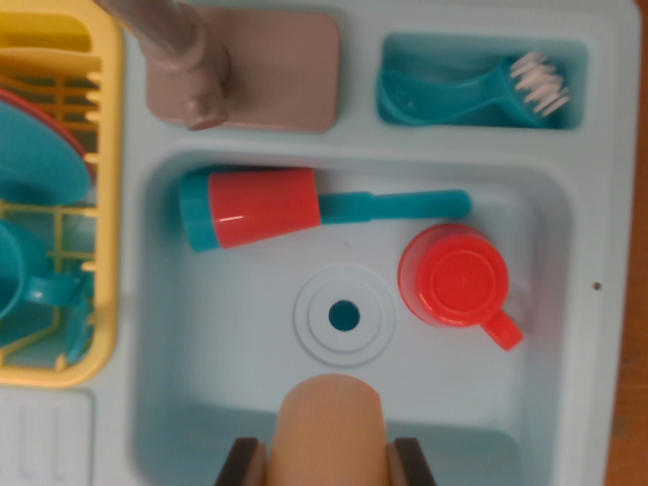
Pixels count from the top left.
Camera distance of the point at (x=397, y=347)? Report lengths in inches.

13.8 inches

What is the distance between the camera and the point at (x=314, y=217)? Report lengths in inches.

12.7 inches

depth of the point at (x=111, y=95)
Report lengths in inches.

11.0 inches

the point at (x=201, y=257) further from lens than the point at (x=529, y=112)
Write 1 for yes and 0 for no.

1

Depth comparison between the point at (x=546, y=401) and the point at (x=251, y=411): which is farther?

The point at (x=251, y=411)

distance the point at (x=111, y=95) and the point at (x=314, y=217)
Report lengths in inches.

4.4 inches

